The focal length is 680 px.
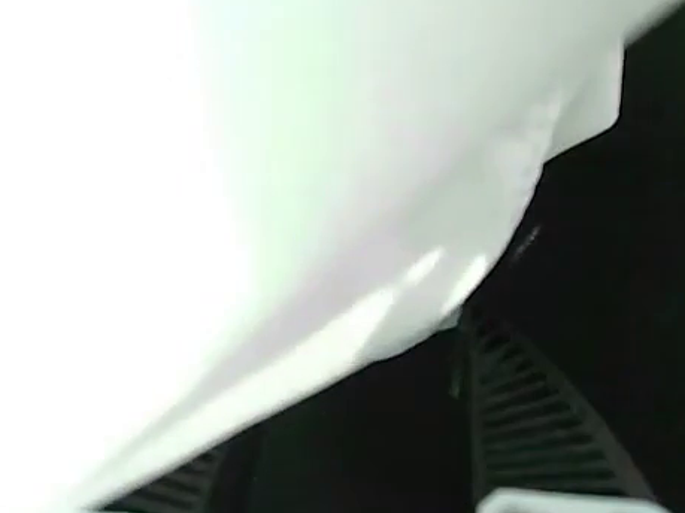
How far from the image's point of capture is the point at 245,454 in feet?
0.349

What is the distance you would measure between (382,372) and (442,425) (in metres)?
0.018

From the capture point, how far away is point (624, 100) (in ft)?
0.379

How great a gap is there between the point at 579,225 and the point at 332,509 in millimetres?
85

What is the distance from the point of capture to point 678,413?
15.0 cm

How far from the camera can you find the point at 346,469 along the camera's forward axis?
0.153 metres

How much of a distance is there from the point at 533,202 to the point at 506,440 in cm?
4.7

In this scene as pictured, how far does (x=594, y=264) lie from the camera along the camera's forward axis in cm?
13.1

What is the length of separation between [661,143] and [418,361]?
62 millimetres

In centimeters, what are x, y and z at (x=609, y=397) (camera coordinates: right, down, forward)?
(5.6, 2.9, 14.3)

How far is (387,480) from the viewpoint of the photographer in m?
0.154

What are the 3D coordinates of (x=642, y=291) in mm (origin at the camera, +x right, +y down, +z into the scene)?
(61, 7, 138)

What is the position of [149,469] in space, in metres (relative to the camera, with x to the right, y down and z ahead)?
(-0.026, 0.028, 0.094)

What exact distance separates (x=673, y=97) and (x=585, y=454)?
67 millimetres

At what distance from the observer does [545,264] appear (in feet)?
0.422

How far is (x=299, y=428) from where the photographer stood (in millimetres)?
148

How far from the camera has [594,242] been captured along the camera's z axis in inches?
5.13

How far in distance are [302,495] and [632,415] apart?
7.4 centimetres
